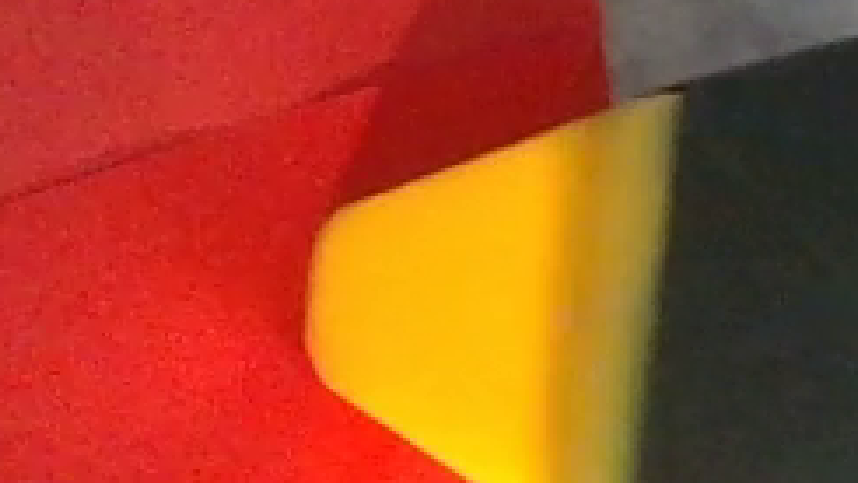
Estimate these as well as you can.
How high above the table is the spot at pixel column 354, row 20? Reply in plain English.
Its height is 0.0 inches.
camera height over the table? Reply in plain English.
It's 4.3 inches up.
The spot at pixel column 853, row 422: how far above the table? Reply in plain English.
It's 2.1 inches up.
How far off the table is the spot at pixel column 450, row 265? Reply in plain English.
Its height is 0.8 inches.
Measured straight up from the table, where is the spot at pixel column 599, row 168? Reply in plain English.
Its height is 1.4 inches.
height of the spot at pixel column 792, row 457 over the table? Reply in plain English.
It's 1.9 inches up.
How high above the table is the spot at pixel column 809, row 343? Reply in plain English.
It's 1.9 inches up.
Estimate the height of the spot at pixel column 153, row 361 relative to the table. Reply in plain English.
It's 0.0 inches up.
